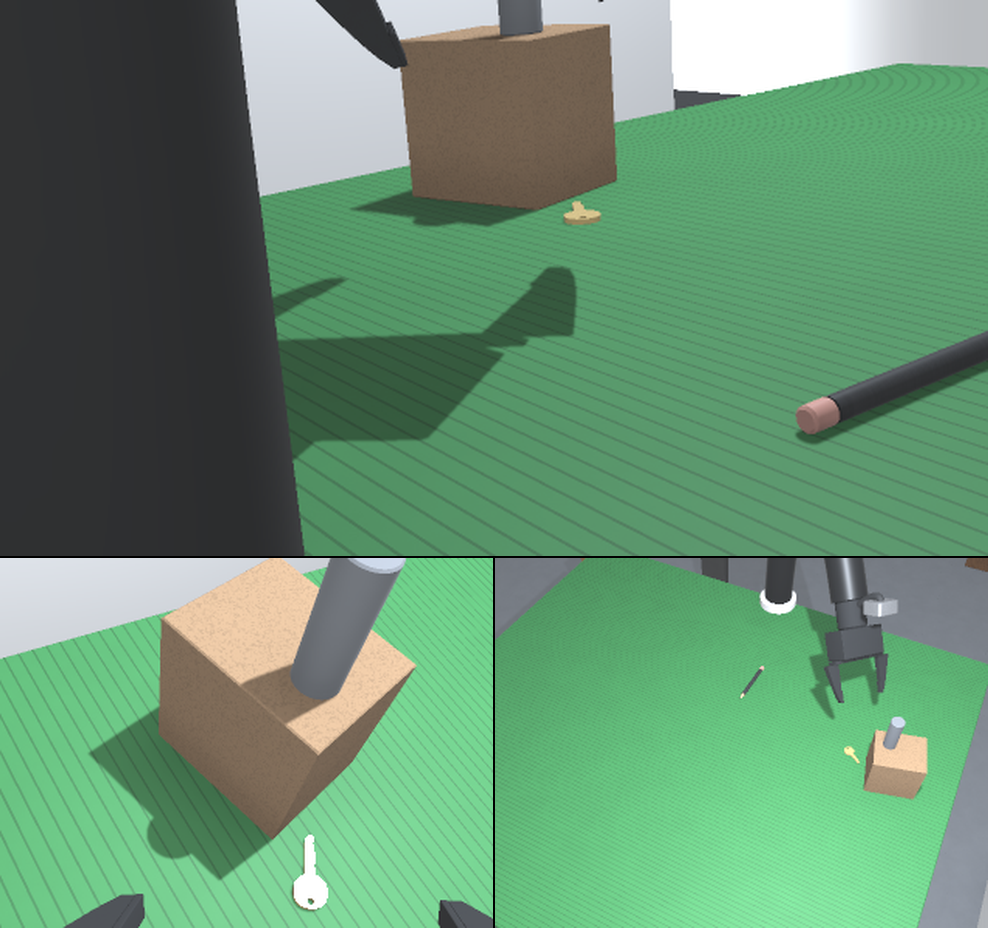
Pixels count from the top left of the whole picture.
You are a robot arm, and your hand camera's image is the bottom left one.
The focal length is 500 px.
### What's the straight-line gap from fingertip to the cylinder? Answer in a sentence.
It measures 103 mm.

### How does the arm need to move the fingertips, in the gripper frame, to reach the box? Tell me briefly.
15 mm left, 60 mm up and 68 mm forward, gripper frame.

### From the jaws, how far left or right is the key? Answer in a sentence.
That's 10 mm right.

### Estimate depth: the key. Answer in a sentence.
It's 271 mm away.

